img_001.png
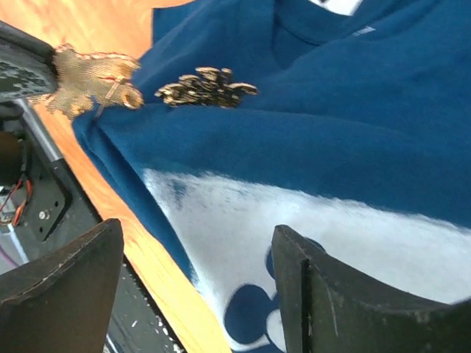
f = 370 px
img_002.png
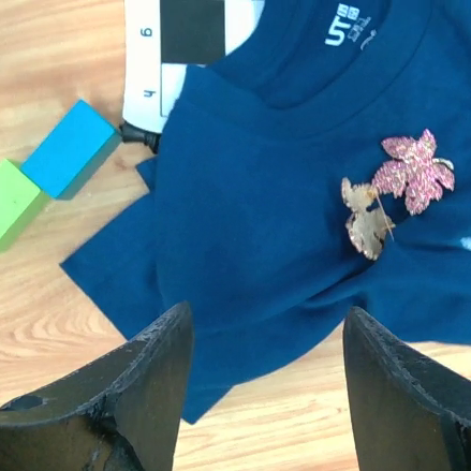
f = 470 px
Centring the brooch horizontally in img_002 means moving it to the left.
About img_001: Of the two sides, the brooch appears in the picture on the left.
